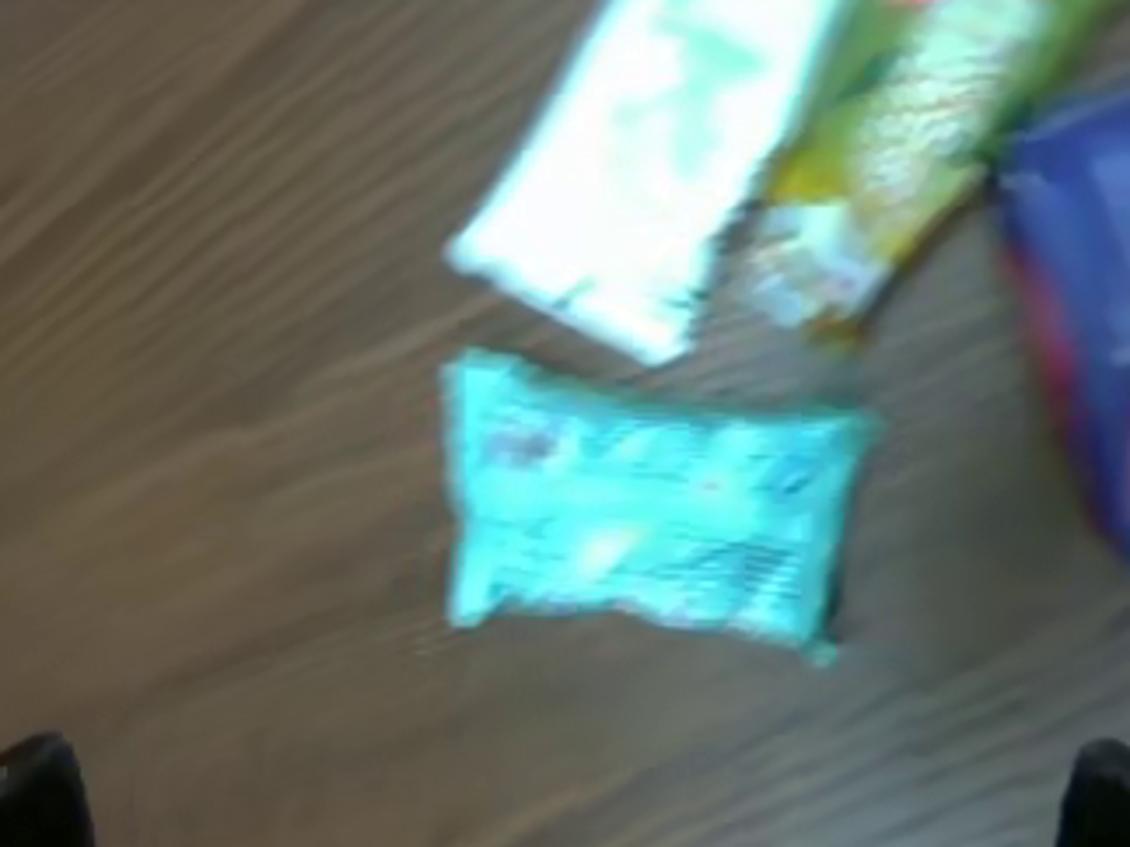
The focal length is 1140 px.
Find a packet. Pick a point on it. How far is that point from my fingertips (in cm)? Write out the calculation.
Where the fingertips would meet: at (564, 800), depth ≈ 9.5 cm
Packet: at (652, 509), depth ≈ 34.2 cm
Ahead = object depth - fingertip depth = 34.2 - 9.5 = 24.7 cm
Right of the fingertips ≈ 2.6 cm
Down from the fingertips ≈ 0.3 cm
Straight-line distance = √(ahead² + right² + down²) = √(24.7² + 2.6² + 0.3²) = 24.8 cm
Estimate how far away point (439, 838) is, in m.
0.397
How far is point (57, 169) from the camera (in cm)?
41.9
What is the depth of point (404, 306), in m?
0.384
